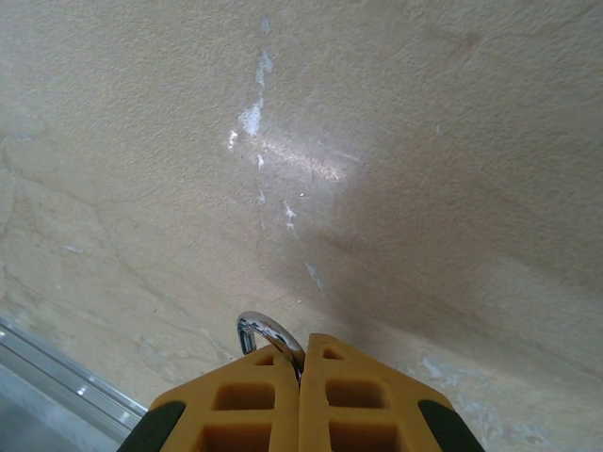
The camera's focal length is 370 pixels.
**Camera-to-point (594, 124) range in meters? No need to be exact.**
About 0.06 metres

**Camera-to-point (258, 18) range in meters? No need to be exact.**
About 0.07 metres

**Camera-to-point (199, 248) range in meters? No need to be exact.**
About 0.12 metres

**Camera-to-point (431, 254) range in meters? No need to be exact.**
About 0.08 metres

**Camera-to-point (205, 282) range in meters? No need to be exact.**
About 0.12 metres

